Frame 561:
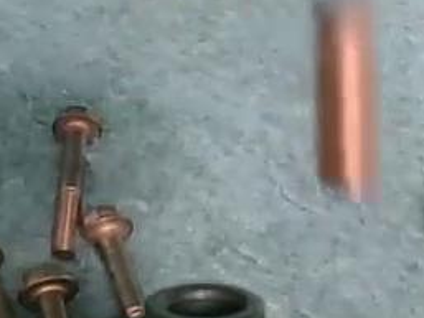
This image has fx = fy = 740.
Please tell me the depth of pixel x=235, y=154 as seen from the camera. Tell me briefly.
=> The depth is 13.5 inches.
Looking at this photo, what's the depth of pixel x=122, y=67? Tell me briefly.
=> It's about 14.7 inches away.
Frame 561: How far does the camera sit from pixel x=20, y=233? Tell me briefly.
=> 11.2 inches, roughly.
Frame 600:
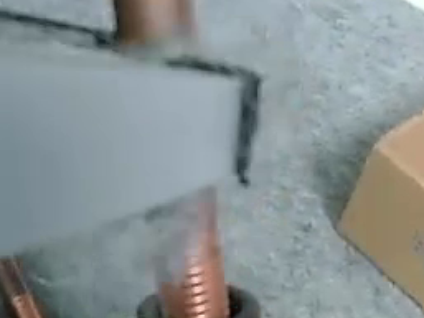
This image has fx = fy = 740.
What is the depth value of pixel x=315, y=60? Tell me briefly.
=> It's about 16.3 inches away.
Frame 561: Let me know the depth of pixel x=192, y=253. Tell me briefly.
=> Depth: 11.6 inches.
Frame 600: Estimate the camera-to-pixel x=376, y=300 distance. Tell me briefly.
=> 11.5 inches.
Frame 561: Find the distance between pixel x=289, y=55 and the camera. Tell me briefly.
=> Close to 16.2 inches.
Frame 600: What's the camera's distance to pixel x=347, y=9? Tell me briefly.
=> 18.2 inches from the camera.
